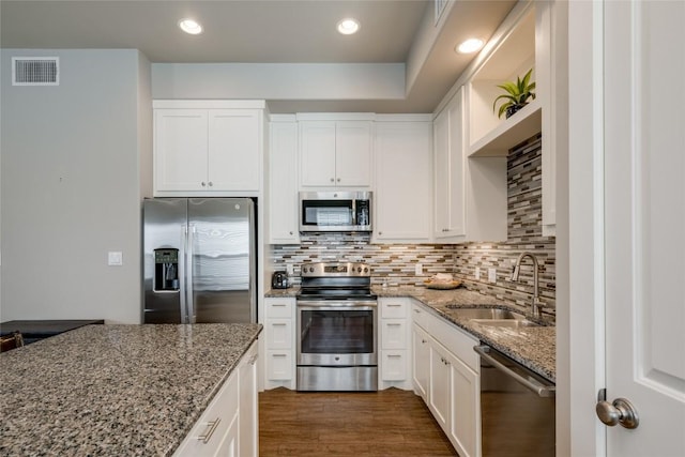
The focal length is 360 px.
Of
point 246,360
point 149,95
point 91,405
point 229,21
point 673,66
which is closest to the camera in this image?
point 673,66

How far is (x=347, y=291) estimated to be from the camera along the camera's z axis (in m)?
3.29

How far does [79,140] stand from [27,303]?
1360 mm

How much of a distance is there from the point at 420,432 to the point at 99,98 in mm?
3510

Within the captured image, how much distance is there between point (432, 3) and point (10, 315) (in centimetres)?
386

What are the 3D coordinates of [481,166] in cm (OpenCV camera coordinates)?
(101, -45, 263)

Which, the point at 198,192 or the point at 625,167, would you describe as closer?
the point at 625,167

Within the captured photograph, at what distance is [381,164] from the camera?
3496mm

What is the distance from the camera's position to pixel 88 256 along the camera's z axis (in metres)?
2.88

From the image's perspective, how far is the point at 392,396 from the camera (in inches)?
119

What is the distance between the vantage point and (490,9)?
1871 mm

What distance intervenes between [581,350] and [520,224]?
166 cm

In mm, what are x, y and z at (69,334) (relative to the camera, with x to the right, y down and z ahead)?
(-1255, 486, 1650)

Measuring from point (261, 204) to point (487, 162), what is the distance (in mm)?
1868

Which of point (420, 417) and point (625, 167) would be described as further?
point (420, 417)

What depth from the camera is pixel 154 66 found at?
3143 mm

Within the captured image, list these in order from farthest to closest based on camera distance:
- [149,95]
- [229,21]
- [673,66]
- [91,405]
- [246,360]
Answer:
1. [149,95]
2. [229,21]
3. [246,360]
4. [91,405]
5. [673,66]

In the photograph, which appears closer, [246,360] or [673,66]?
[673,66]

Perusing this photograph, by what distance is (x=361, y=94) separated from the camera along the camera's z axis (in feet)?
10.3

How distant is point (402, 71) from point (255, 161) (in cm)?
151

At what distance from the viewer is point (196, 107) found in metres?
3.16

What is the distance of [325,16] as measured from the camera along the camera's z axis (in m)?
2.47

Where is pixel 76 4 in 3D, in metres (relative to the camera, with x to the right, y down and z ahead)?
(-1.75, -1.47, 2.37)
